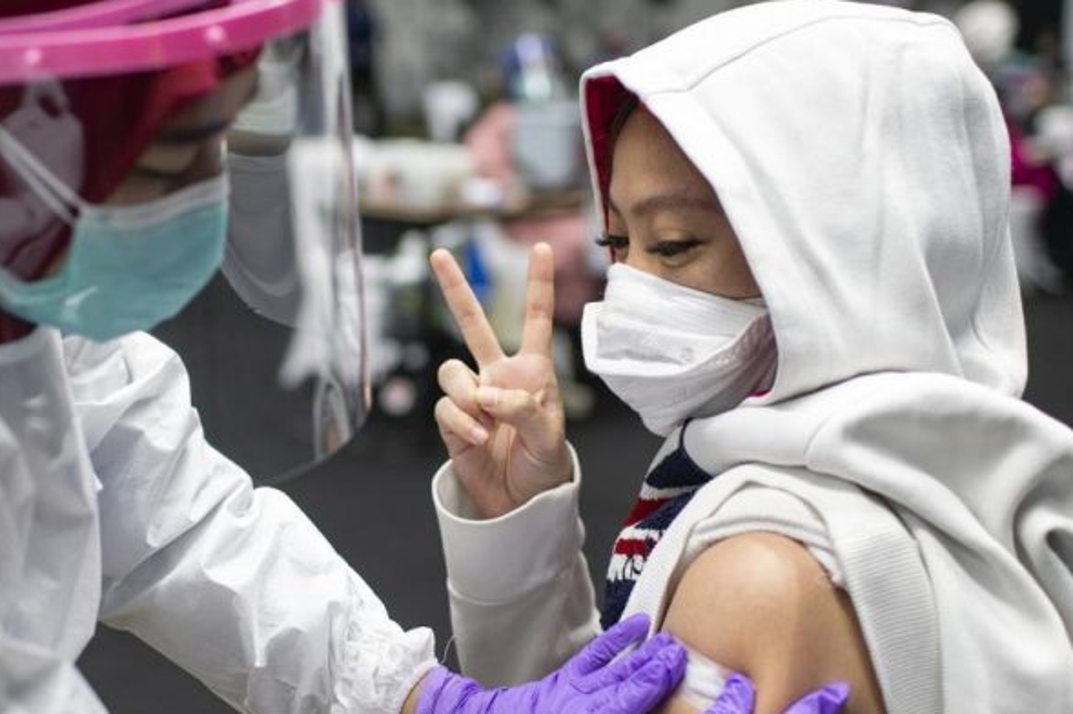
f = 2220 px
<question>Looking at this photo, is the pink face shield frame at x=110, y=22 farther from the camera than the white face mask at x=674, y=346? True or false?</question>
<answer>false</answer>
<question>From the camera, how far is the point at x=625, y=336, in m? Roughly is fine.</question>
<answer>Close to 1.23 meters.</answer>
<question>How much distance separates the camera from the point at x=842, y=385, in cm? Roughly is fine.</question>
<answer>115 centimeters, roughly.</answer>
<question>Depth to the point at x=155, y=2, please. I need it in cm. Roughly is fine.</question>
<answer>The depth is 102 centimeters.</answer>
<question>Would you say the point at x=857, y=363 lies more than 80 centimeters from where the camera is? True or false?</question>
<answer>true</answer>
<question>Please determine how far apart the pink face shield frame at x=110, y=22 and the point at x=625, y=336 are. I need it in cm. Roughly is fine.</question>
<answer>Best guess: 37 centimeters.</answer>
